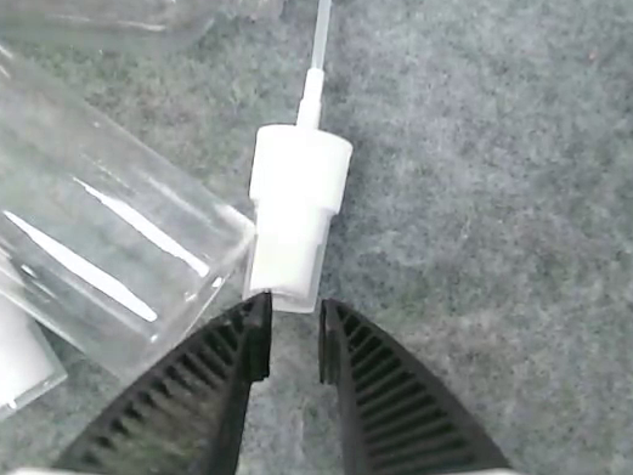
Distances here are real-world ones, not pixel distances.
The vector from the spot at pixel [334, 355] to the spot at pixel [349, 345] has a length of 0.5 cm.
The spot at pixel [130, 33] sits 14.9 cm from the camera.
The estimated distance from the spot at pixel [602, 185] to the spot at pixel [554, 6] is 5.0 cm.
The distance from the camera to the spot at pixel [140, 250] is 14.4 cm.
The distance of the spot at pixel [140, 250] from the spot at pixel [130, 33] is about 5.9 cm.
